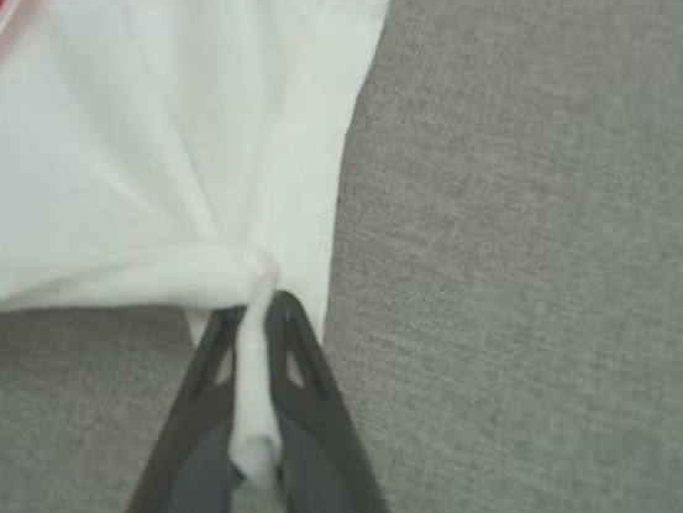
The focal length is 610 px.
Given point (x=167, y=204) and point (x=494, y=288), return the one farther from the camera. -> point (x=494, y=288)
Given point (x=487, y=254) and point (x=5, y=398), return the one farther from the camera. -> point (x=487, y=254)
